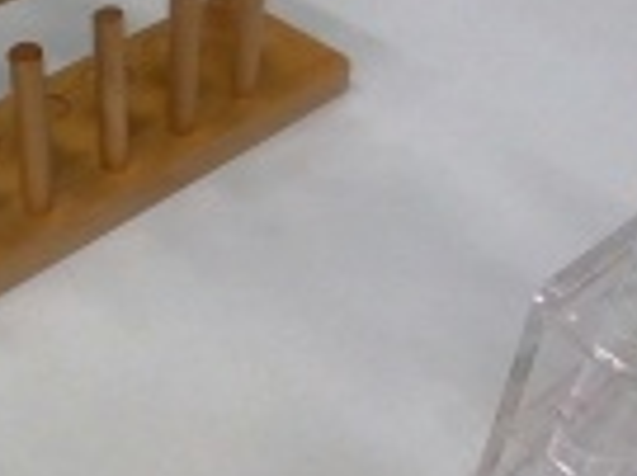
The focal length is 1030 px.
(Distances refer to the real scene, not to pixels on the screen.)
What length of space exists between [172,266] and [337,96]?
10.7 centimetres

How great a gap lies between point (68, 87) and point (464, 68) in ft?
0.505

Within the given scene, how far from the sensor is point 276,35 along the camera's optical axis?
39.2 centimetres

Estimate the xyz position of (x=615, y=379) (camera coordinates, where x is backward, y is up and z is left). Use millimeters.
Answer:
(-222, -27, -57)

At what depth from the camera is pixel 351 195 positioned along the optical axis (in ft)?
1.158

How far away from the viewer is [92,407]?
280 millimetres

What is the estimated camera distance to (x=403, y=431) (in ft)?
0.940

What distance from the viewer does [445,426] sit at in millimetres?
290

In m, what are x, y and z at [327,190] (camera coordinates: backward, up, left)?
(-0.353, 0.016, -0.002)

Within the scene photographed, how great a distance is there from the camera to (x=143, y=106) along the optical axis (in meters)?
0.353

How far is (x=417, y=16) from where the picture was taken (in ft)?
1.434

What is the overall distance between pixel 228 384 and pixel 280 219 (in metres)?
0.070

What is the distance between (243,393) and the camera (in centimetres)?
28.9

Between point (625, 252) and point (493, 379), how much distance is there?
2.98 inches

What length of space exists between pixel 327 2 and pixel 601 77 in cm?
11.1

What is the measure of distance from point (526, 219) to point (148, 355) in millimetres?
133

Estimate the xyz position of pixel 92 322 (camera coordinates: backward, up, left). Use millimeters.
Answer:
(-302, -25, 68)

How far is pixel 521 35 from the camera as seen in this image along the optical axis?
0.431 metres
